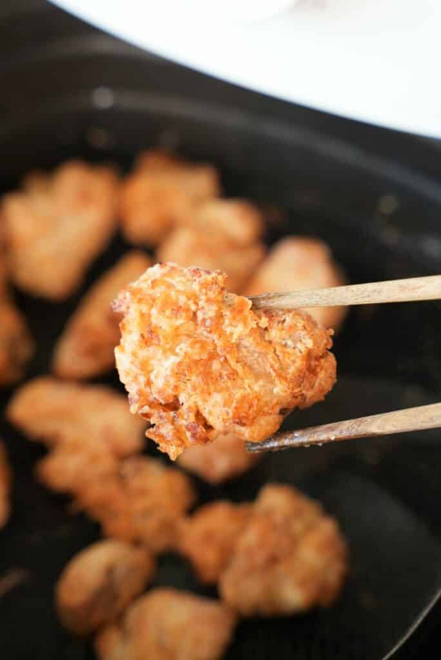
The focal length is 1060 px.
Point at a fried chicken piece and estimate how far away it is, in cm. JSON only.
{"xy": [215, 358], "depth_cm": 24.6}
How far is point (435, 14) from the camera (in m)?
0.29
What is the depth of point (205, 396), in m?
0.24
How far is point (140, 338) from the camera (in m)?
0.25
